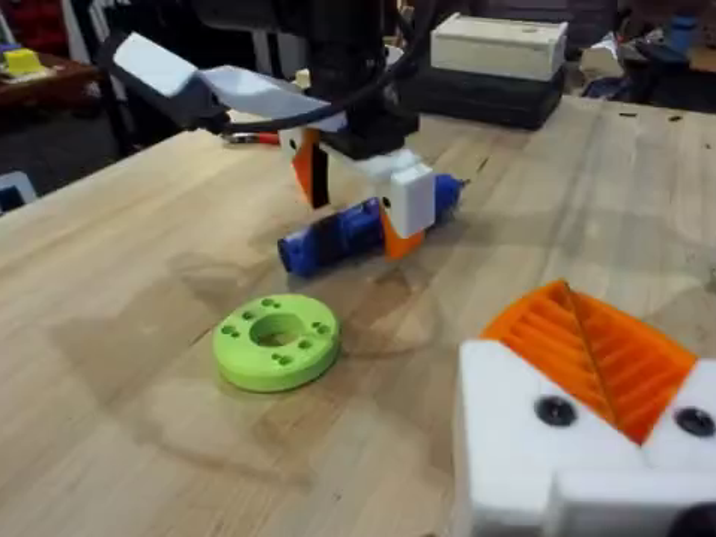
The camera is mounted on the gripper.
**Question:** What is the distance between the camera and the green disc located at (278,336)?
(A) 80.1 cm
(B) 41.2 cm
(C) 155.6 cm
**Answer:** (B)

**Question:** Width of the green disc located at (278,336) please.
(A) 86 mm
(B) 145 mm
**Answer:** (A)

